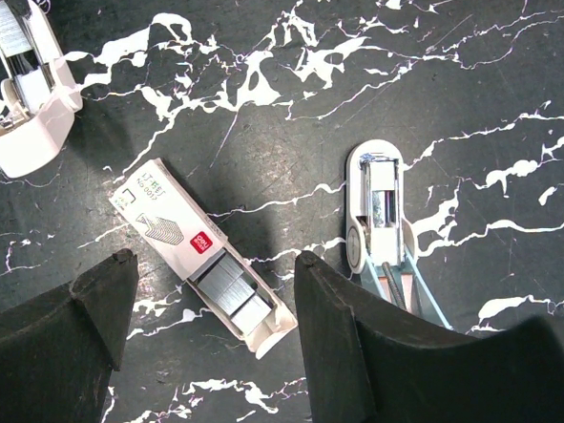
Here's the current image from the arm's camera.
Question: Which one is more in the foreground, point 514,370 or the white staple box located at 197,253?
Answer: point 514,370

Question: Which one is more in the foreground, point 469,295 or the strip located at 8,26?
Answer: the strip located at 8,26

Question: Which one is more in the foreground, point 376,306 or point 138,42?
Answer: point 376,306

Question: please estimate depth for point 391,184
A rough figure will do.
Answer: ~8 in

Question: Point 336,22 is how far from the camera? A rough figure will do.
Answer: ~8 in

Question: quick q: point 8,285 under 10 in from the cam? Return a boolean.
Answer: true

